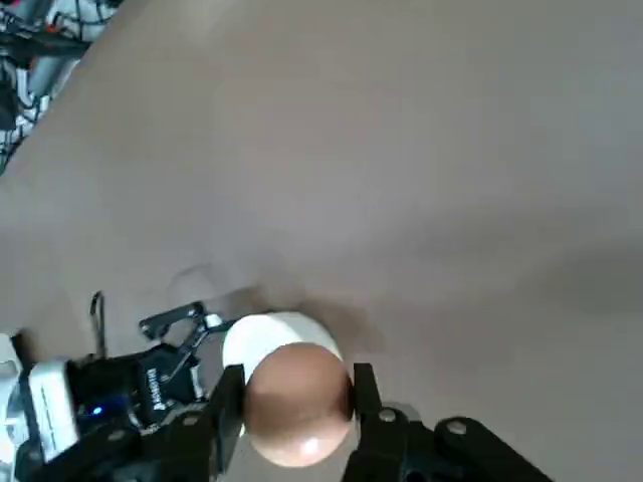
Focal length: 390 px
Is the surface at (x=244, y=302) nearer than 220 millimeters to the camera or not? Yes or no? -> No.
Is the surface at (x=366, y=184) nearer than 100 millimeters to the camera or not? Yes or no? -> No.
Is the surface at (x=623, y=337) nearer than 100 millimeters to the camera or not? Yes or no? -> No.
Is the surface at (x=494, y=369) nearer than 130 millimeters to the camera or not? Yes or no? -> No.
